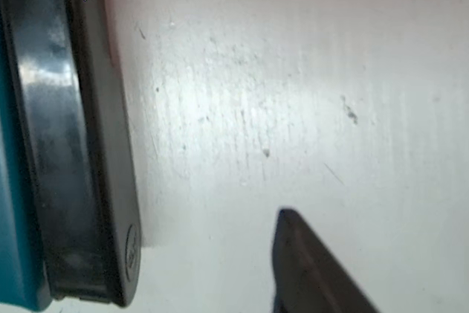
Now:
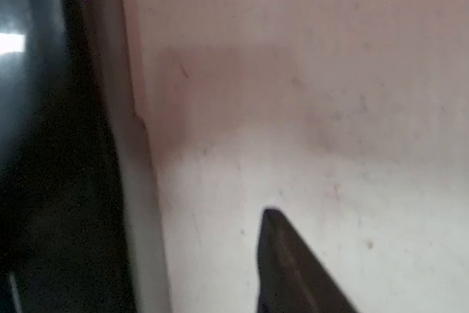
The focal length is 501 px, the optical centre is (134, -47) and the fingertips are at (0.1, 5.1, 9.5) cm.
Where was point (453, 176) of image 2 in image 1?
[315, 103]
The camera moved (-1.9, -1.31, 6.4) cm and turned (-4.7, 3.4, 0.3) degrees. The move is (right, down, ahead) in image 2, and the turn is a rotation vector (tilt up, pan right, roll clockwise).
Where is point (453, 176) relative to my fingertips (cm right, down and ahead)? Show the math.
In image 1: (315, 103)
Lens distortion: small
Without the rotation = (315, 103) rotated by (4.7, -3.4, -0.3) degrees = (279, 56)
Shift in x = 279 - 453 = -174 px
Pixels from centre = 279 - 134 = 145 px
Depth = (focal length · move right - pixels from centre · move ahead) / shift = (501 · (-1.9) - 145 · 6.4) / (-174) = (-951.9 - 928) / (-174) = -1879.9 / (-174) = 10.8 cm
Right of the camera ≈ 6.9 cm
Down from the camera ≈ 4.5 cm
Offset = (right, down, depth) - fingertips = (6.9, 4.5, 10.8) - (0.1, 5.1, 9.5) = (6.8, -0.6, 1.3) cm
If I closed now, would that point be between the fingertips? no
